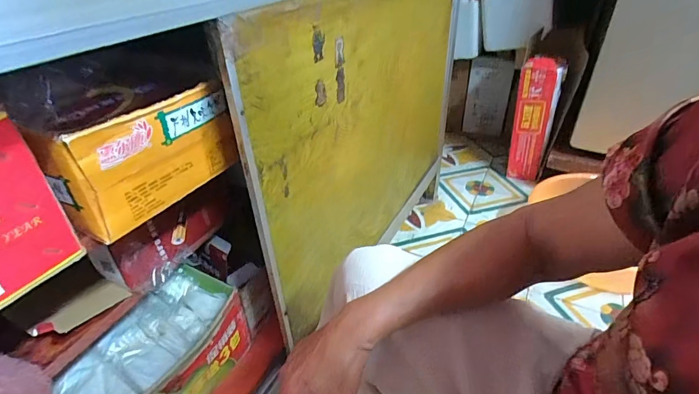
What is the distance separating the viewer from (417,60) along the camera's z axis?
1009 millimetres

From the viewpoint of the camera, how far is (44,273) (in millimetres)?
327

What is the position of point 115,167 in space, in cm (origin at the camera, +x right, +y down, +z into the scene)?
(-21.4, -2.7, 35.4)

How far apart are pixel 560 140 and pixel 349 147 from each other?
907 mm

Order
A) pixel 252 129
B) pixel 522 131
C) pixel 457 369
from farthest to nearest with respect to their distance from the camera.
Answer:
1. pixel 522 131
2. pixel 252 129
3. pixel 457 369

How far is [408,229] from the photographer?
1149mm

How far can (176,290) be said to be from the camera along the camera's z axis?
61.0 cm

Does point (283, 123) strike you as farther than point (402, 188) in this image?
No

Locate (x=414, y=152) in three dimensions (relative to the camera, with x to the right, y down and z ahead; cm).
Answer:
(22.1, -15.2, 131.4)

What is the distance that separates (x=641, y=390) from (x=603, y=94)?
1.101 m

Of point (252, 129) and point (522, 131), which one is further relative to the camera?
point (522, 131)

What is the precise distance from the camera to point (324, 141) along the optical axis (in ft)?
1.863

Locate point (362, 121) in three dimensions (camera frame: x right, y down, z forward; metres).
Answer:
(0.023, -0.133, 0.683)

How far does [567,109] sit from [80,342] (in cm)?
129.4

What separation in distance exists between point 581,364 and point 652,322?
0.553 feet

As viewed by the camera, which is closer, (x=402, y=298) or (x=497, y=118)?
(x=402, y=298)

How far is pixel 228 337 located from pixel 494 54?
138.4 centimetres

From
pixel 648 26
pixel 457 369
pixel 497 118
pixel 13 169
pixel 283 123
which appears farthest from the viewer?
pixel 497 118

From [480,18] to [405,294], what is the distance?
134.6 cm

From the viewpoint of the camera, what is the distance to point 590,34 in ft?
3.633

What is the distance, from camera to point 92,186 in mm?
341

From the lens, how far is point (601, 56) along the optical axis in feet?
3.196

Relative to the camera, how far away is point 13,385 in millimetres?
395
